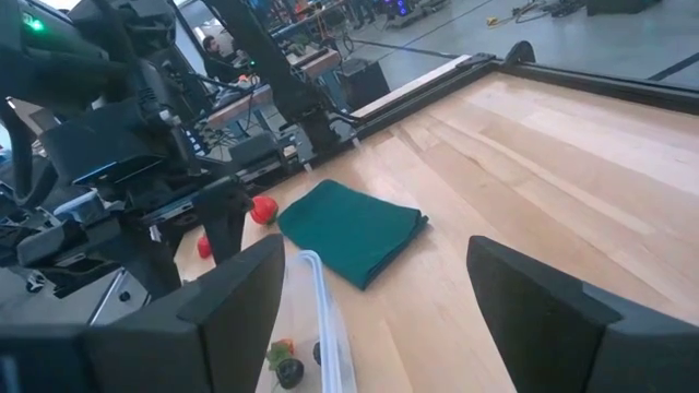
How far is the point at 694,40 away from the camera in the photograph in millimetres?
1921

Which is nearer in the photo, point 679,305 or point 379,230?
point 679,305

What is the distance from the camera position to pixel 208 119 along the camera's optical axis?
1.853 m

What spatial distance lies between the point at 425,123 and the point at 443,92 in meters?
0.111

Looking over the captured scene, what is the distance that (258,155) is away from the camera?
268 mm

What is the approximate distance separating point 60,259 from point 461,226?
34.7 centimetres

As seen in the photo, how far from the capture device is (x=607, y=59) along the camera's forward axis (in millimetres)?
2168

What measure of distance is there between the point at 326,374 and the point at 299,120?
528 millimetres

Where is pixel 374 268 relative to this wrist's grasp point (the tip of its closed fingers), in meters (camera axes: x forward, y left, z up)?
(0.264, -0.017, -0.059)

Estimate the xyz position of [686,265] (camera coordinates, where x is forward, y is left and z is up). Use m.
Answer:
(0.244, -0.237, -0.050)

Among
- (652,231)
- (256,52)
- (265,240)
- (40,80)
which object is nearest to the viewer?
(265,240)

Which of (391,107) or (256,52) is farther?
(391,107)

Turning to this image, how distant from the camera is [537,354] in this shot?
76mm

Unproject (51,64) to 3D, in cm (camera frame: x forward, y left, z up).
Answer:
(19.7, 16.8, 7.3)

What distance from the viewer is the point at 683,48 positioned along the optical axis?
6.258 feet

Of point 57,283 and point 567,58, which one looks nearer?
point 57,283

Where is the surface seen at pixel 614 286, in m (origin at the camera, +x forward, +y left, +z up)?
(0.255, -0.195, -0.068)

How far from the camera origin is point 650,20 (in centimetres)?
232.8

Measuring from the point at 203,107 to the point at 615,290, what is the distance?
2088mm

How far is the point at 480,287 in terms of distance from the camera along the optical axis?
9.9 centimetres

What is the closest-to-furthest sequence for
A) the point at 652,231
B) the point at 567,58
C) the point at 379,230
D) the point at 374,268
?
the point at 652,231 → the point at 374,268 → the point at 379,230 → the point at 567,58

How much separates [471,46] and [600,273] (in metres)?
3.515

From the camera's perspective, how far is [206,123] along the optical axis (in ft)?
6.061

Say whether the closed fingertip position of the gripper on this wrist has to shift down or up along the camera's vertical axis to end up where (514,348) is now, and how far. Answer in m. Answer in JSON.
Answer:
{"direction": "down", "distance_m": 0.018}

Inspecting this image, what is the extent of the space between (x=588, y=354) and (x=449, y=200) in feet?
1.222

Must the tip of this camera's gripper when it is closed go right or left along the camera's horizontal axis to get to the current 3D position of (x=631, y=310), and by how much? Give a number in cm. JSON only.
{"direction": "right", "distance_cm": 4.1}

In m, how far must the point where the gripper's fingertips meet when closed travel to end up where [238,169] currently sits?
0.176
